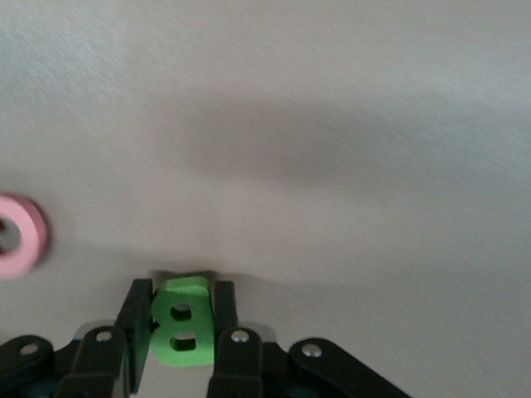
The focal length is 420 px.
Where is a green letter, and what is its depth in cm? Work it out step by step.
Position in the image: (179, 324)
Edge pixels: (181, 277), (181, 367)
Apparent size = 367 - 277 = 90 px
True size ≈ 3.1 cm
Depth = focal length × true size / apparent size = 420 × 3.1 / 90 = 14.5 cm
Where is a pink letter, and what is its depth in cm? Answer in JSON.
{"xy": [0, 235], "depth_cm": 16.9}
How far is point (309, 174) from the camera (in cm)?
15.8
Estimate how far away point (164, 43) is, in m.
0.154
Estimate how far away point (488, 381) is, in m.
0.168
